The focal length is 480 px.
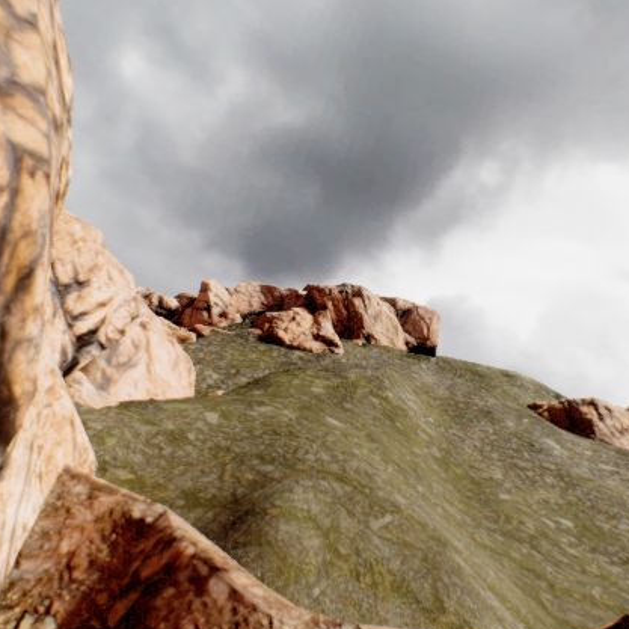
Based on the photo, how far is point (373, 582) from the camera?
12.6 m

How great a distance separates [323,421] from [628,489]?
26.9 metres

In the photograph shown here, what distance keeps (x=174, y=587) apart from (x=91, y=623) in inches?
74.6

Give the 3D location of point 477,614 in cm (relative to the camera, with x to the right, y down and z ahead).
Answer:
(430, 774, 1265)

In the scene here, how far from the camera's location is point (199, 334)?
7014cm

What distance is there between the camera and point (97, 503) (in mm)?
13072

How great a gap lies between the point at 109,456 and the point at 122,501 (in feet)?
15.4

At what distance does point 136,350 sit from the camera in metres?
26.6

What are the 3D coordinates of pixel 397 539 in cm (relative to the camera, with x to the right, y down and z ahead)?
(256, 664, 1462)

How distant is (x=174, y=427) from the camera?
20787 millimetres

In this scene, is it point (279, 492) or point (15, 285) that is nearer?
point (15, 285)

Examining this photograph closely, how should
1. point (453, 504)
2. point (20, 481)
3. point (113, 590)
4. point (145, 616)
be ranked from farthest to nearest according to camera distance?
point (453, 504) > point (20, 481) > point (113, 590) > point (145, 616)

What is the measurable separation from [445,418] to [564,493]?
13656mm

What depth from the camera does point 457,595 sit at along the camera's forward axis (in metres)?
13.0

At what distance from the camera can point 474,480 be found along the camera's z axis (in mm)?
30297

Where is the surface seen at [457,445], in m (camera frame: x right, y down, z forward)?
(11.16, 9.95, 36.69)

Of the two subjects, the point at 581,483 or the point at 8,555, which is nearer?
the point at 8,555

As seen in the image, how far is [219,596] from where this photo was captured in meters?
9.33

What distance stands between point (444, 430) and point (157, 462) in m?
27.1

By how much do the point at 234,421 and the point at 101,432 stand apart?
592 cm

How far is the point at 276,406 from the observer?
26.1 meters

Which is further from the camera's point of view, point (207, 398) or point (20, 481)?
point (207, 398)

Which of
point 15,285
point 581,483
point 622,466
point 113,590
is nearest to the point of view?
point 15,285
